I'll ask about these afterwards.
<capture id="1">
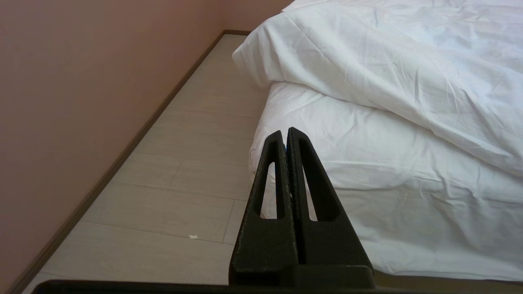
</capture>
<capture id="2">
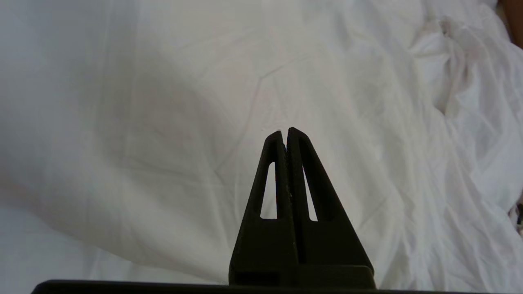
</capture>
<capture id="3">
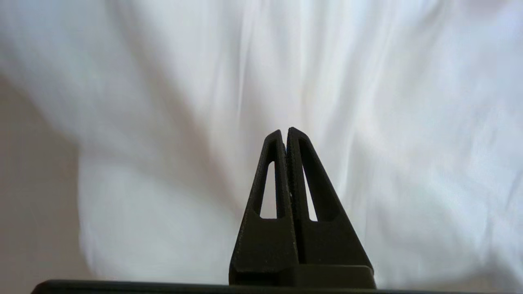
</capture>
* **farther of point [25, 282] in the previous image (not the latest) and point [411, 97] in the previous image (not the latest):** Point [411, 97] in the previous image (not the latest).
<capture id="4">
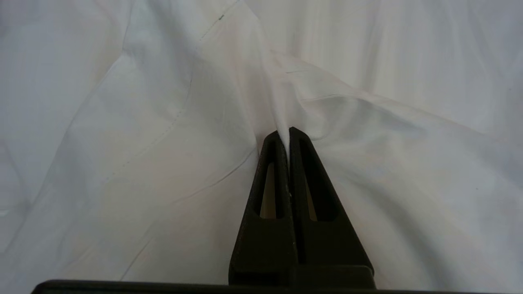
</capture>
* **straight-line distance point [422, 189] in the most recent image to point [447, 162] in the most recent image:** 28 millimeters.
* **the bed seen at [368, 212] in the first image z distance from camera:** 540 millimeters.
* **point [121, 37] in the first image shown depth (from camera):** 1095 millimeters.
